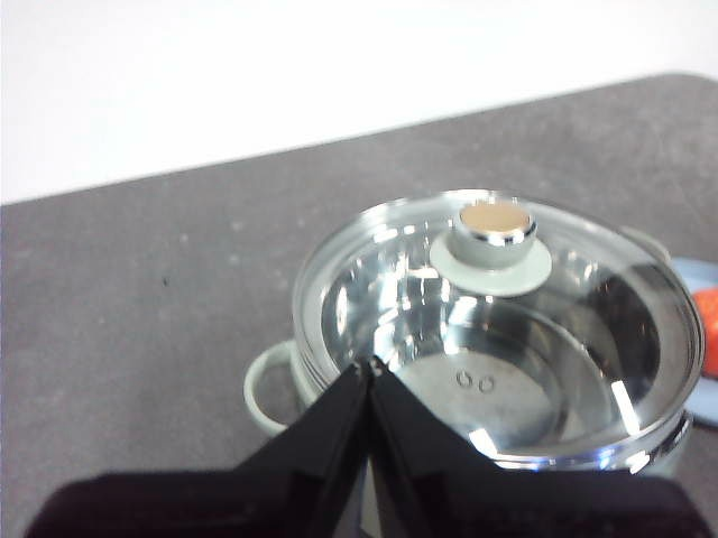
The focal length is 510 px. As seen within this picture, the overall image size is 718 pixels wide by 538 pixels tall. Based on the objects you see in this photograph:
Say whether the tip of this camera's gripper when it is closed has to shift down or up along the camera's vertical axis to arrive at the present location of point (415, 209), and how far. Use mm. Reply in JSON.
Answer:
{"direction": "up", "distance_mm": 74}

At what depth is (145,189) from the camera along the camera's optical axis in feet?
2.397

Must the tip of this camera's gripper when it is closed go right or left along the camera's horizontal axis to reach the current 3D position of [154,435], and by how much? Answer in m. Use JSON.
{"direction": "left", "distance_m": 0.171}

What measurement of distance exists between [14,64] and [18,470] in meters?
0.501

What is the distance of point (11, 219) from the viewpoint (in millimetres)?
686

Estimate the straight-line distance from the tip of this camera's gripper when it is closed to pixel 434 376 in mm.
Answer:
296

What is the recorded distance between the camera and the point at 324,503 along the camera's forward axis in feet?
0.245

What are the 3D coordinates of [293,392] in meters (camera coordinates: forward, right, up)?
(0.437, -0.063, -0.106)

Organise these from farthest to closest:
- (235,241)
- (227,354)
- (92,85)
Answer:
(92,85) → (235,241) → (227,354)

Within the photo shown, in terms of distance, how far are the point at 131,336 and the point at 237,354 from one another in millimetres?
112

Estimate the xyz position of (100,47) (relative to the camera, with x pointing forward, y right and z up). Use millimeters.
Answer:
(654, -341, 284)

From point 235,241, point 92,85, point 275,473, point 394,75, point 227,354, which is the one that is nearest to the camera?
point 275,473

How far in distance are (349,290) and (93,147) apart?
0.542m

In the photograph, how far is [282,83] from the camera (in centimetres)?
76.8

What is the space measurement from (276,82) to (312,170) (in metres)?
0.145

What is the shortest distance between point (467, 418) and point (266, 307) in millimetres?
238

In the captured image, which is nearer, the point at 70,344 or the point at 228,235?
the point at 70,344

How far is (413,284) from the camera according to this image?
1.338 feet

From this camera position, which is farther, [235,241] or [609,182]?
[609,182]

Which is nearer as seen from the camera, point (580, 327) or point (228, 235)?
point (580, 327)

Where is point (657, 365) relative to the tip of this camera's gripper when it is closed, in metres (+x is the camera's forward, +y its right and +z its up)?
(0.152, 0.162, -0.027)

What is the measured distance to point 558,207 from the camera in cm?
38.7

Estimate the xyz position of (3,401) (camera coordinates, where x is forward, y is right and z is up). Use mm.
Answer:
(444, -316, -115)

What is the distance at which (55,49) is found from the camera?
0.636 m

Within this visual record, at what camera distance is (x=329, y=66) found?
0.780m

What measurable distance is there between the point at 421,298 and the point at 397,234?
0.057 metres

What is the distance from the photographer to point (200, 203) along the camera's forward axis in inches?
27.33
